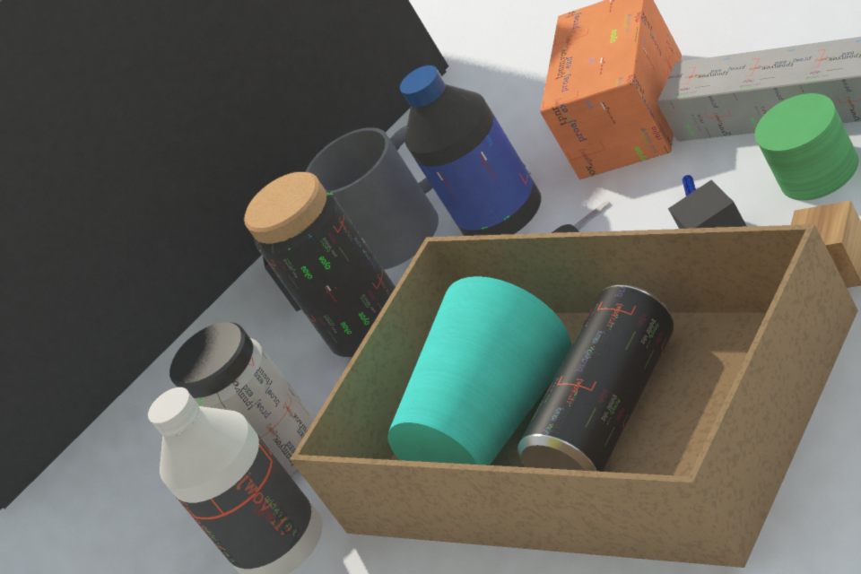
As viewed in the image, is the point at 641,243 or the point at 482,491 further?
the point at 641,243

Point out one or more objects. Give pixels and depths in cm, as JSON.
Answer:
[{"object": "cup", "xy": [478, 373], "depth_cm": 128.7}, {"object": "mug", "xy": [379, 195], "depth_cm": 152.1}]

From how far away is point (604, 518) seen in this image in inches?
47.11

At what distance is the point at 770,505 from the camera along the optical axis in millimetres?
1191

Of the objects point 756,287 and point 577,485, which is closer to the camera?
point 577,485

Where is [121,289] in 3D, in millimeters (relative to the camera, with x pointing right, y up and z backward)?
(-238, -2, -1590)

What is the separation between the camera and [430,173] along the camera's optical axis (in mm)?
1487

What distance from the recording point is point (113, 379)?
5.264 feet

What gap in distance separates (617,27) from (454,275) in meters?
0.232

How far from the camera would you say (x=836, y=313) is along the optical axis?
125.5 centimetres

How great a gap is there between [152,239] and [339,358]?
196mm

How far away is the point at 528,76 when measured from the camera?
166.1 cm

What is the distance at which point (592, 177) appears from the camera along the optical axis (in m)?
1.517

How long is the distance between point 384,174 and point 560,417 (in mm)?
333

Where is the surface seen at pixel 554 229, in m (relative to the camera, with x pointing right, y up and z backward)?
(0.090, 0.042, -1.492)

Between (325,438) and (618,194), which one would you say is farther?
(618,194)

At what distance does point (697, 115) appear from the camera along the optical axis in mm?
1469

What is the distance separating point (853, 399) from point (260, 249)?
439 mm
